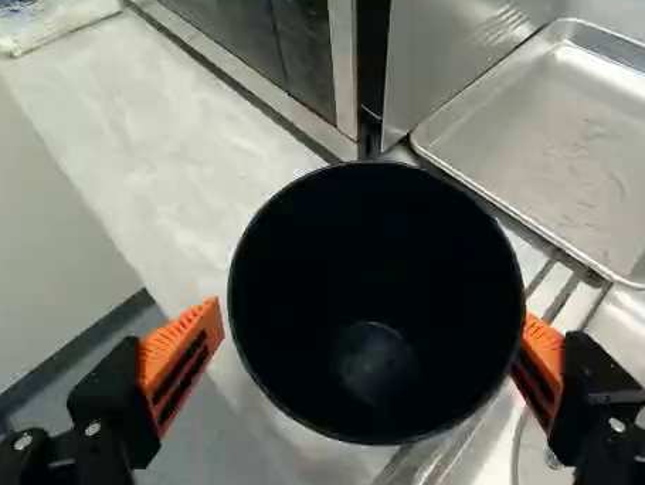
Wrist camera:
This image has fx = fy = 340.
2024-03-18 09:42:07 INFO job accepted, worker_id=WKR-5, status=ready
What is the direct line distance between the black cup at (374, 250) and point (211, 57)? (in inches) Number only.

13.6

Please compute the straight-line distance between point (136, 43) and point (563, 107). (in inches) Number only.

22.8

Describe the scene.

A round black container with an open top is seen from above, between two orange-tipped gripper fingers. Behind it is a pale, smooth surface. A shiny metal tray lies at the upper right.

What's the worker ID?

The worker ID is WKR-5.

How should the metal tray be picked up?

Grip it by its raised rim and keep it level as you lift.

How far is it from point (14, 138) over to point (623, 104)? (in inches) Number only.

40.1

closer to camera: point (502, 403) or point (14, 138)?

point (502, 403)

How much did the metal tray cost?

Can't tell from a photo.

